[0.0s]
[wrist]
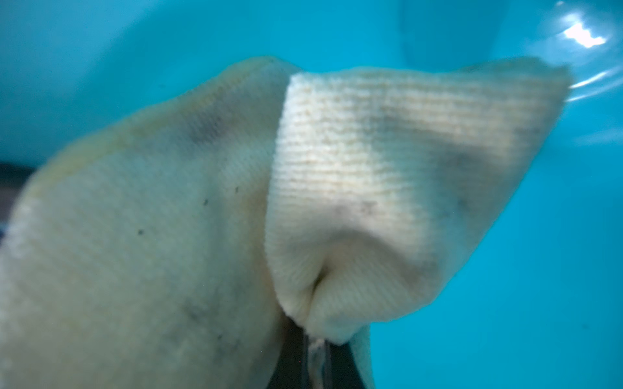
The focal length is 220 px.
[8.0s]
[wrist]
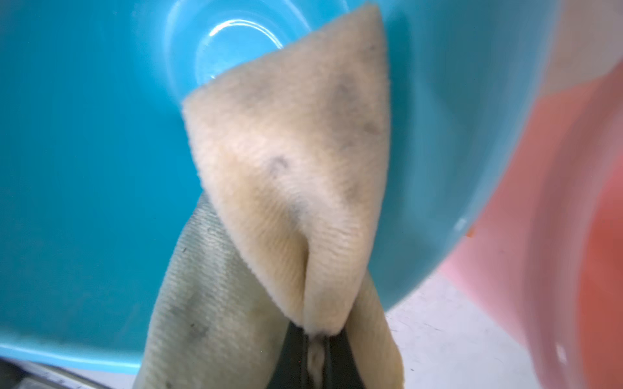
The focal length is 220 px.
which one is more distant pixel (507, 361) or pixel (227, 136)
pixel (507, 361)
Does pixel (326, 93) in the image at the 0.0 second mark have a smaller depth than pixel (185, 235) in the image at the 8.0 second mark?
yep
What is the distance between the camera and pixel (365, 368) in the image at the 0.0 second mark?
about 7.9 cm
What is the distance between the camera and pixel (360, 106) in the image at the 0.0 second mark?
about 5.4 cm
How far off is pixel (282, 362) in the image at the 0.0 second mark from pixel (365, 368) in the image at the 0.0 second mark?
about 3.2 cm
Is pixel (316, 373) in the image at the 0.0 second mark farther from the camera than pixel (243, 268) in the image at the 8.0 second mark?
nope
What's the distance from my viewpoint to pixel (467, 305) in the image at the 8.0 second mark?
about 29.4 cm
